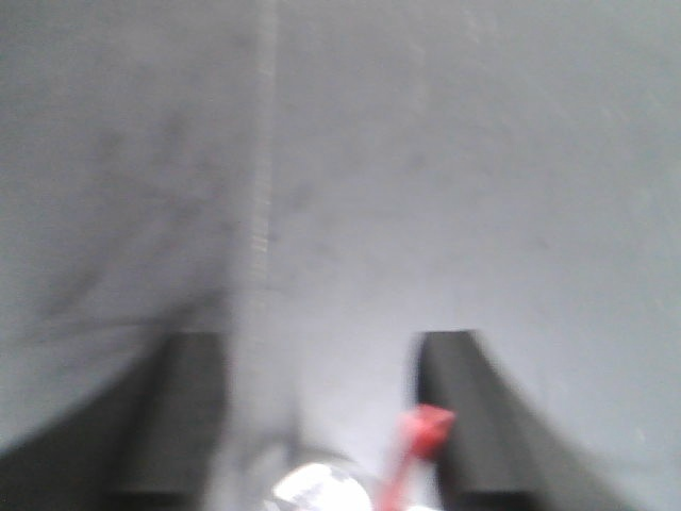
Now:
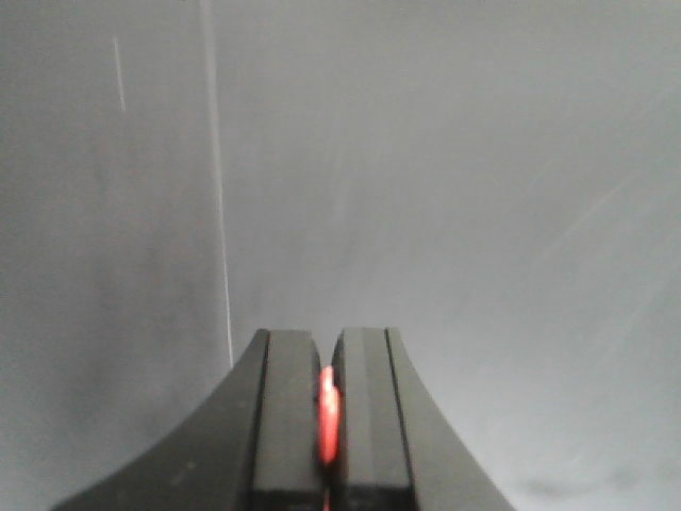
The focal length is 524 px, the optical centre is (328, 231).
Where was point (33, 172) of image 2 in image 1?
out of view
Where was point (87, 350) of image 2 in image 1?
[30, 180]
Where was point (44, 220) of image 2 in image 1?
out of view
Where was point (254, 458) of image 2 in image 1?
on the gripper
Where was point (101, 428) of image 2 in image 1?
[45, 291]
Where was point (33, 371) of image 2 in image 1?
out of view
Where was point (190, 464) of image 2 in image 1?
on the gripper
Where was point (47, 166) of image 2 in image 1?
out of view
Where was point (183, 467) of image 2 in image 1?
on the gripper
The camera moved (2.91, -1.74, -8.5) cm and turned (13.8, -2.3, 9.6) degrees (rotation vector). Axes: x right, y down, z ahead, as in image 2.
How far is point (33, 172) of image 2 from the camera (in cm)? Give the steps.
Same point in image 1: out of view, so can't triangulate
Depth ≈ 28.4 cm
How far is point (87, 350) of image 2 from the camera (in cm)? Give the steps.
Same point in image 1: (30, 180)
Lens distortion: small
Corrected for the turn = (30, 180) rotated by (-13.8, 2.3, -9.6) degrees = (59, 355)
Shift in x = 59 - 87 = -28 px
Pixels from centre = 59 - 328 = -269 px
Depth = (focal length × move right - pixels from centre × move ahead) / shift = (524 × 2.91 - (-269) × (-8.5)) / (-28) = (1524.84 - 2286.5) / (-28) = -761.66 / (-28) = 27.2 cm
